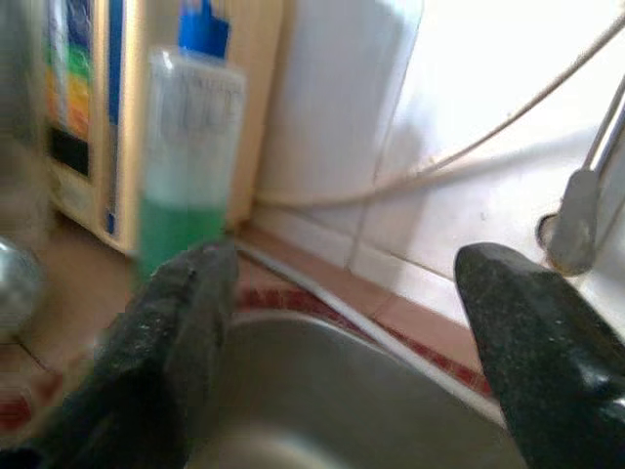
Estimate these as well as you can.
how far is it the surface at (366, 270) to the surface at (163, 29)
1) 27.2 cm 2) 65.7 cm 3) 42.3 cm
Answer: 1
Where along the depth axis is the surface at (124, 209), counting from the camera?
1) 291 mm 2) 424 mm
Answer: 1
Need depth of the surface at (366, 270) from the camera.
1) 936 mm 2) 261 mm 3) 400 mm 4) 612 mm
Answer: 3
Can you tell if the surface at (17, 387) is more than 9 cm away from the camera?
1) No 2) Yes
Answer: 2
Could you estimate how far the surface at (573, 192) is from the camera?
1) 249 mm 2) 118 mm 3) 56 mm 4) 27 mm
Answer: 1
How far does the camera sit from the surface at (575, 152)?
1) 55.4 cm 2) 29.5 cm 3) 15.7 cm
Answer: 2
